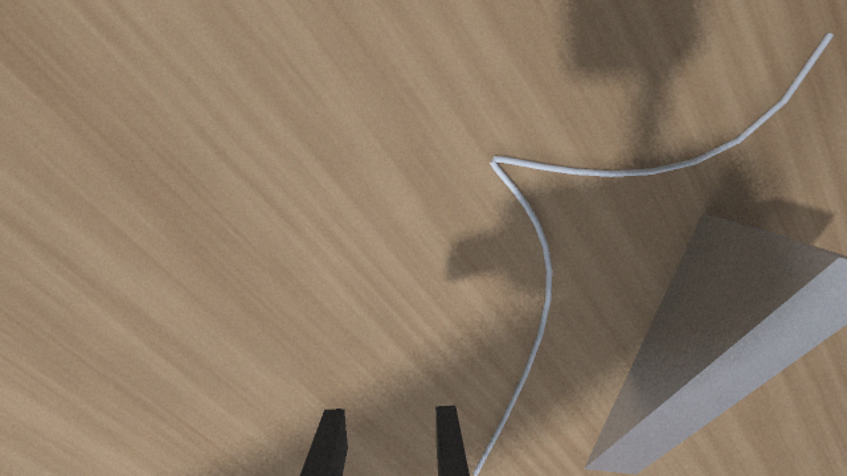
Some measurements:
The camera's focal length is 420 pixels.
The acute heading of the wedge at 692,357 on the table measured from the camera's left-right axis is 75 degrees.
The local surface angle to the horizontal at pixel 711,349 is 90 degrees.
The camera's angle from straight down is 20 degrees.
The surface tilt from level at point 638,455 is 21 degrees.
